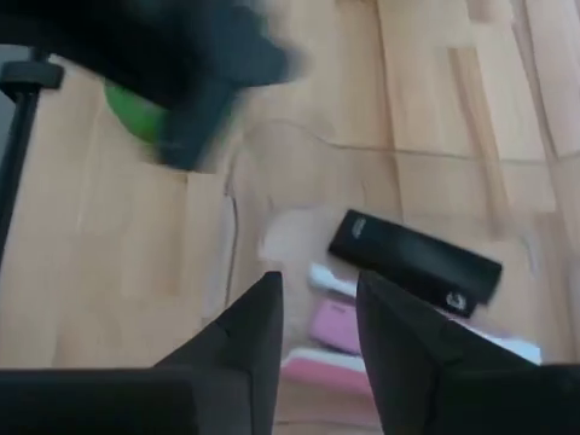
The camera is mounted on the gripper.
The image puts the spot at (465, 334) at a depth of 0.069 meters.
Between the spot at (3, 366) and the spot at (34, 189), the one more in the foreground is the spot at (3, 366).
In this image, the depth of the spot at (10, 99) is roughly 0.375 meters.
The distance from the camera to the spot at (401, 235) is 0.278 meters.
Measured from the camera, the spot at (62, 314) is 0.304 meters away.
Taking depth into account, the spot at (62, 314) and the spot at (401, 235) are 0.268 meters apart.
